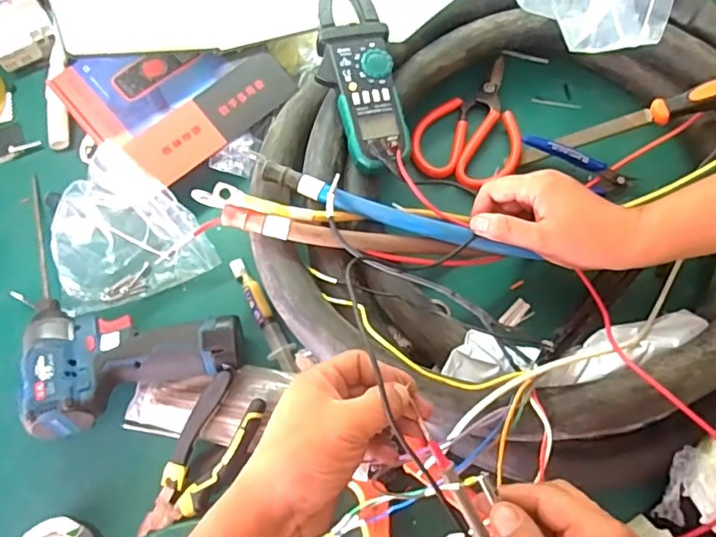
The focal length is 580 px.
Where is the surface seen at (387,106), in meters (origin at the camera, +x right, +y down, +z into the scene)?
(0.029, -0.156, 0.559)

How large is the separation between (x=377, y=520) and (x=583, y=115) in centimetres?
48.2

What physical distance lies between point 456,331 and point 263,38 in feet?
1.276

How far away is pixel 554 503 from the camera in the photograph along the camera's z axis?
32.1 cm

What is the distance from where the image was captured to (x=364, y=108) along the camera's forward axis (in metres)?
0.553

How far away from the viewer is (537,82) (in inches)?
26.36

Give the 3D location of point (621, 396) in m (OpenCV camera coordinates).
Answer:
(0.197, 0.095, 0.433)

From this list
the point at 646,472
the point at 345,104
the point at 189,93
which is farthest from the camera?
the point at 189,93

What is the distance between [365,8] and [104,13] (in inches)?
9.99

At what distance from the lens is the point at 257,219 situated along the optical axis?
51.1 cm

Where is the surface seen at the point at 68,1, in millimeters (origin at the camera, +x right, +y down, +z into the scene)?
(-269, -248, 544)

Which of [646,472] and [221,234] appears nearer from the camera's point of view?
[646,472]

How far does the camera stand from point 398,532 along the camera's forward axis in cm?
50.4

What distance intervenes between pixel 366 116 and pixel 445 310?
0.200 meters

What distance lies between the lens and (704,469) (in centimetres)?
43.3

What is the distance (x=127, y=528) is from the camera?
518 millimetres

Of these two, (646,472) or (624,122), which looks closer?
(646,472)

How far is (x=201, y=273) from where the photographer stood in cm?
59.1

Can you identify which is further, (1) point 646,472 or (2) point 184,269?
(2) point 184,269

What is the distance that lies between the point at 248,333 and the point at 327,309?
115mm

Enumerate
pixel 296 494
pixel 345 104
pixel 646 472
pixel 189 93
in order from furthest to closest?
pixel 189 93 → pixel 345 104 → pixel 646 472 → pixel 296 494

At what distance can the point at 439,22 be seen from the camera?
609 millimetres

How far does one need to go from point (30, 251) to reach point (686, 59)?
0.714 meters
